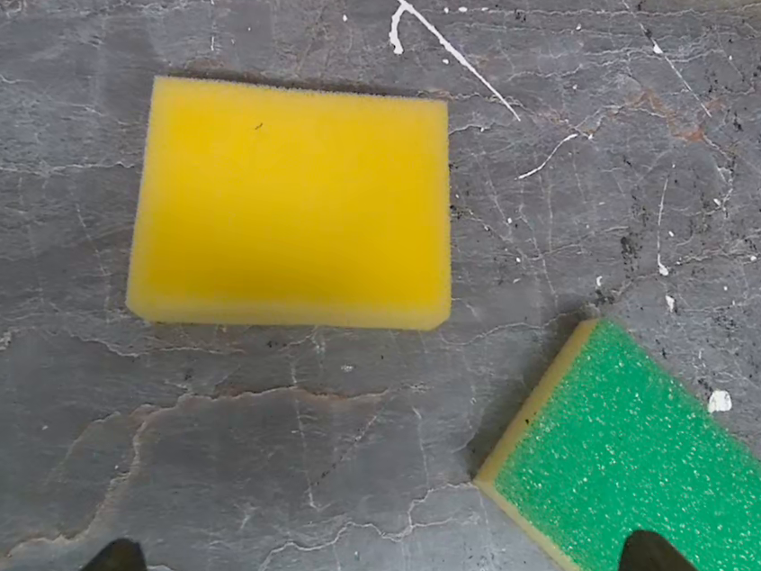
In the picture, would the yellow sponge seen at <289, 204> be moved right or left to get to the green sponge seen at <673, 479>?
right
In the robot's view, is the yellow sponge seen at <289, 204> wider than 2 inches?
yes
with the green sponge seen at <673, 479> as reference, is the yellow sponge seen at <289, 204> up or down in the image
up
